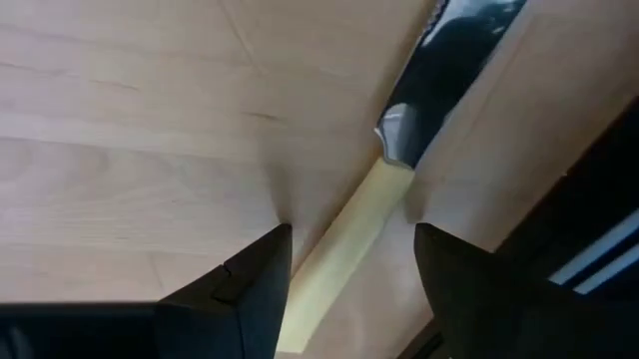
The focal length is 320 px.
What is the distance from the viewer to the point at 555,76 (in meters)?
0.077

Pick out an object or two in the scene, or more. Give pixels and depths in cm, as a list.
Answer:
- pale yellow strip (348,239): 10.9 cm

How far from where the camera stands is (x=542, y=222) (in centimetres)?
11.2

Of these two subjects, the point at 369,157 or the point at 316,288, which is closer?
the point at 369,157

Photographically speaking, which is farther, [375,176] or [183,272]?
[183,272]

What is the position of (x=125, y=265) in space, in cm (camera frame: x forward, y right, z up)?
(13.7, -8.4, -3.6)

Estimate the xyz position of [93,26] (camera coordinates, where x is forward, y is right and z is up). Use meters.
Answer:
(0.067, -0.048, 0.033)

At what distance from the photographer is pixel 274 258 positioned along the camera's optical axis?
0.080 m

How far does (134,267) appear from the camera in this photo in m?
0.139

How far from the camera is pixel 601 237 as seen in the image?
104 mm

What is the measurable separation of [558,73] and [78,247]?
0.169m

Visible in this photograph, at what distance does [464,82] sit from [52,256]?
16.3cm

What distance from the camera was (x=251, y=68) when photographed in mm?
74

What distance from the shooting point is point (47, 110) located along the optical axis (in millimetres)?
81

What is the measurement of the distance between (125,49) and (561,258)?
0.484 ft

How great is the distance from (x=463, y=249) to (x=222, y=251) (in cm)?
9.1

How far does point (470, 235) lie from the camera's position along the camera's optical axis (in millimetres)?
125

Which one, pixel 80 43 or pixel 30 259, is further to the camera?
pixel 30 259
